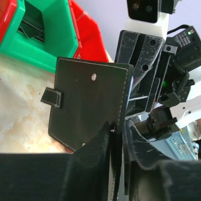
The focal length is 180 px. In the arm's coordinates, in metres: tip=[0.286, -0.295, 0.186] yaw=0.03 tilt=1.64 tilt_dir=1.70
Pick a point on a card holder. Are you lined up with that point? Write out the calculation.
Card holder: at (89, 105)
Going straight down, the gripper lands at: (72, 145)
Offset right in the image ≈ -0.022 m, ignoring height (the point only appears right of the landing spot because of the viewpoint)
Offset up in the image ≈ 0.012 m
Image right, in the arm's axes = (cos(yaw), sin(yaw)) = (cos(0.03), sin(0.03)) = (1.000, 0.030)
Image up, in the arm's axes = (-sin(yaw), cos(yaw)) = (-0.030, 1.000)
Move = offset right · image right + offset up · image up = -0.022 · (1.000, 0.030) + 0.012 · (-0.030, 1.000) = (-0.022, 0.011) m
Goal = tip + move = (0.286, -0.295) + (-0.022, 0.011) = (0.264, -0.284) m
Distance to move = √((-0.022)² + 0.011²) = 0.025 m
Lined up (within 0.02 m)? 0.025 ≥ 0.02, so no
